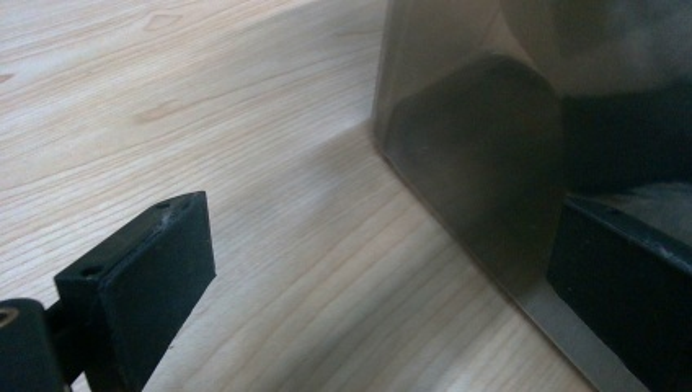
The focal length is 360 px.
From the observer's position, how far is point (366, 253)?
14.7 centimetres

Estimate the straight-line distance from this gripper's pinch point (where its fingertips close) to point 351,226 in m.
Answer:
0.04

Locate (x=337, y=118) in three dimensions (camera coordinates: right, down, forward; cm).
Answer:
(-0.5, -3.9, 17.8)

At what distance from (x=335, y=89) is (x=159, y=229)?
135 millimetres

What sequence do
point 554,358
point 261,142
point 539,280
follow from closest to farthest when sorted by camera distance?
point 539,280 → point 554,358 → point 261,142

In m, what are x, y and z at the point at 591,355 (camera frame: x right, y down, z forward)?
(0.078, 0.050, 0.111)

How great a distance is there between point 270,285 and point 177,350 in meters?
0.04

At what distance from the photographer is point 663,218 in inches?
2.89

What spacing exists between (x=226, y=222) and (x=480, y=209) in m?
0.10

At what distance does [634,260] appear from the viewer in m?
0.07

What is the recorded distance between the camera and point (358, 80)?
19.3 centimetres

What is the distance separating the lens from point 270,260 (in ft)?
0.46

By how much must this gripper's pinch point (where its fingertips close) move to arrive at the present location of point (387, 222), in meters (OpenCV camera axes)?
(0.008, 0.004, 0.041)

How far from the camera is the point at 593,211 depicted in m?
0.08

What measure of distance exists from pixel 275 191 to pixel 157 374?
0.258 ft

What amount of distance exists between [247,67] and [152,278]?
14.4cm

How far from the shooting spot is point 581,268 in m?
0.08

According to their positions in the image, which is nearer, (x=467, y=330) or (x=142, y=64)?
(x=467, y=330)

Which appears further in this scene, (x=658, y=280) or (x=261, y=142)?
(x=261, y=142)

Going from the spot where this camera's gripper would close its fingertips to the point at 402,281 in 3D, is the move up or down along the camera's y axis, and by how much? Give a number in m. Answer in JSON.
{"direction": "down", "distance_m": 0.027}

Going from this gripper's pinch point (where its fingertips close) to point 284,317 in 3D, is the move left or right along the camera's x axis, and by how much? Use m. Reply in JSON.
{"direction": "left", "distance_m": 0.032}

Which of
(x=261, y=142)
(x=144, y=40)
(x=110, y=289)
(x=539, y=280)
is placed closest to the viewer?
(x=110, y=289)

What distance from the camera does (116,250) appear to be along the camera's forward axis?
0.07 meters

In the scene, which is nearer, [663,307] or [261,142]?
[663,307]

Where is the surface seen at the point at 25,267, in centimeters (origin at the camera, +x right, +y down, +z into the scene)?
(-11.6, 2.6, 12.7)

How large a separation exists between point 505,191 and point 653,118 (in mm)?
50

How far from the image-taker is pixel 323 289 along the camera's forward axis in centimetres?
13.8
